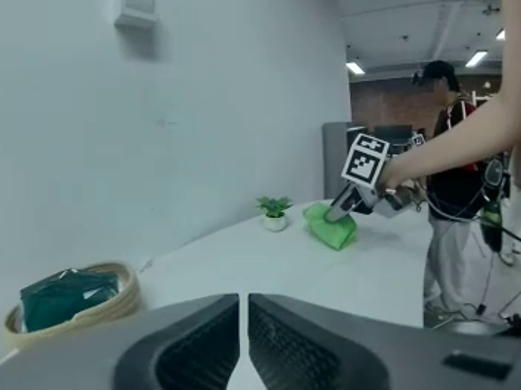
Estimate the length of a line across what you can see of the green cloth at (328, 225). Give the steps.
Actual size ~ 13.4 cm
Edge pixels: (303, 213), (354, 238)
Size in pixels = sqrt((354 - 303)**2 + (238 - 213)**2) = 57 px
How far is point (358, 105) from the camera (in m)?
5.204
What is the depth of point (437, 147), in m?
0.313
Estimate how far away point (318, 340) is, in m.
0.061
